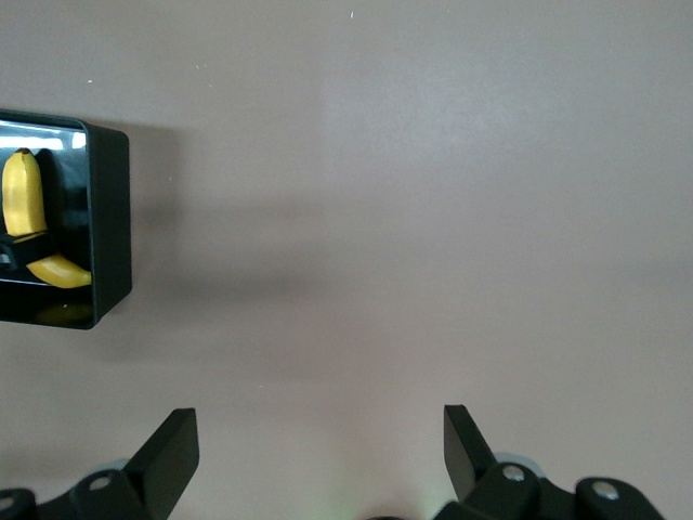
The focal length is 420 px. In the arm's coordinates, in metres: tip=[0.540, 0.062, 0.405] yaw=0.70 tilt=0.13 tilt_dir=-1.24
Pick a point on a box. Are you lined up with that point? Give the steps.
Box: pixel (108, 217)
Where the gripper would land: (352, 234)
Gap right in the image ≈ -0.288 m
Gap up in the image ≈ 0.035 m
Image right, in the arm's axes = (cos(yaw), sin(yaw)) = (cos(0.70), sin(0.70)) = (0.765, 0.644)
Image up, in the arm's axes = (-sin(yaw), cos(yaw)) = (-0.644, 0.765)
Move = gap right * image right + gap up * image up = -0.288 * (0.765, 0.644) + 0.035 * (-0.644, 0.765) = (-0.243, -0.159) m
Target = tip + move = (0.540, 0.062) + (-0.243, -0.159) = (0.297, -0.097) m
Distance to move = sqrt((-0.243)^2 + (-0.159)^2) = 0.290 m
Lined up (within 0.02 m)? 0.290 >= 0.02, so no
